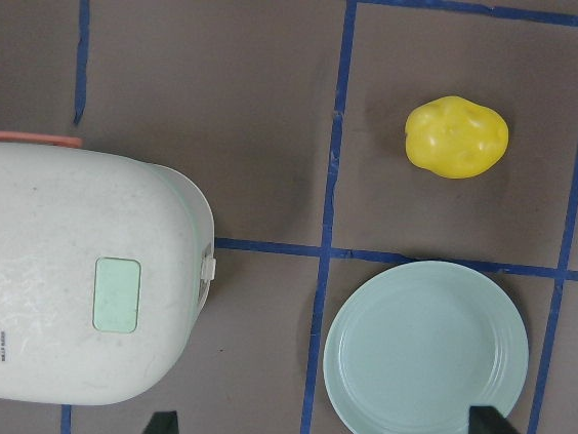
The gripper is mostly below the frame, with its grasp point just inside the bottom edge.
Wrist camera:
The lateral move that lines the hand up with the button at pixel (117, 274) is 11.1 centimetres to the left.
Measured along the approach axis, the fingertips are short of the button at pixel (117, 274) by 12.3 centimetres.
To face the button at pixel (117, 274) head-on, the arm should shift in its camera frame up.
